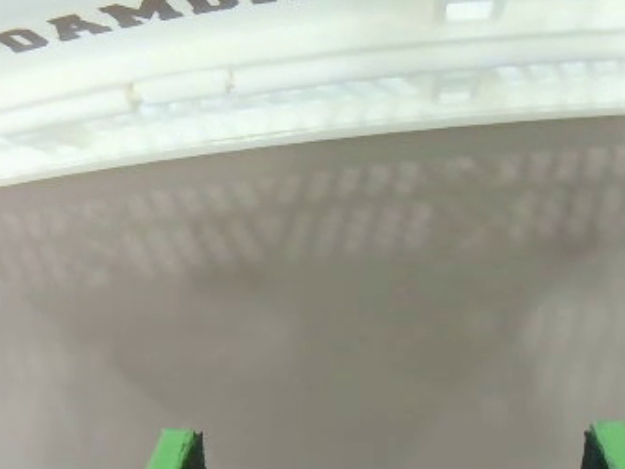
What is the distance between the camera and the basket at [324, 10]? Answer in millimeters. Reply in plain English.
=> It's 147 mm away.
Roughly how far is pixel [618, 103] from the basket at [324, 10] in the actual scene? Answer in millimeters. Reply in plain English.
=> I'd say 137 mm.
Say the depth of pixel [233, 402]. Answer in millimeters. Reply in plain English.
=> The camera is 258 mm from pixel [233, 402].
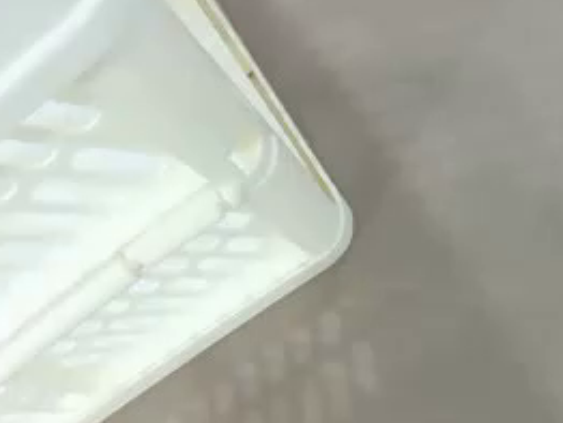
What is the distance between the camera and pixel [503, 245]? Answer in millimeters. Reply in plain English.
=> It's 251 mm away.
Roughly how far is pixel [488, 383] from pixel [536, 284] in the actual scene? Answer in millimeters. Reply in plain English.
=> I'd say 36 mm.
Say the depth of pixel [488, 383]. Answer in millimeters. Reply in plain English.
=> The camera is 240 mm from pixel [488, 383].
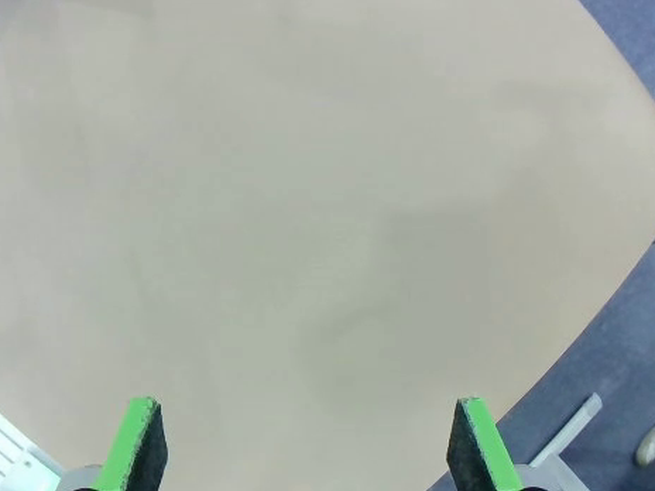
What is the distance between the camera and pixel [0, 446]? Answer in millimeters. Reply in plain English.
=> It's 500 mm away.
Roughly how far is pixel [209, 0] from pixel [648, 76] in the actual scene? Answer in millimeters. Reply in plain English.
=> I'd say 1450 mm.
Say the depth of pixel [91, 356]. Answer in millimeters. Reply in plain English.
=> The camera is 372 mm from pixel [91, 356].
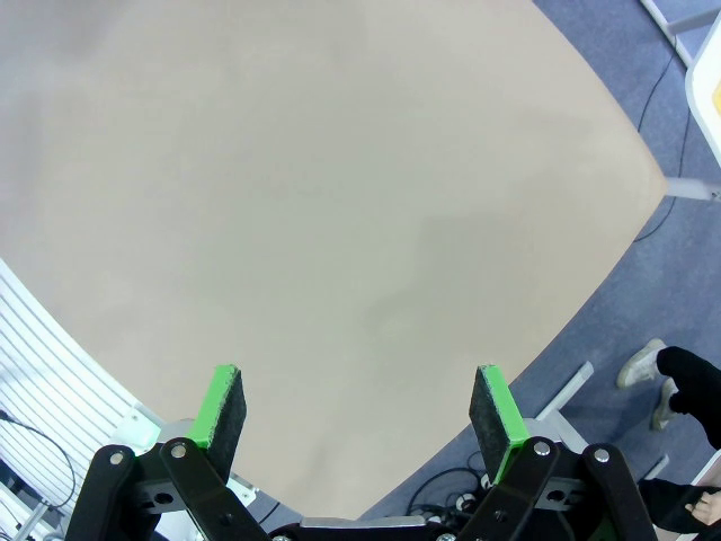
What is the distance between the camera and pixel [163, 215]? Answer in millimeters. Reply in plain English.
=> It's 357 mm away.
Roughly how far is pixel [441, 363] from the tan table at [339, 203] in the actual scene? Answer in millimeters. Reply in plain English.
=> I'd say 191 mm.
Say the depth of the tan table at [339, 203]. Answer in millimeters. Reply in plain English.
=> The camera is 369 mm from the tan table at [339, 203].
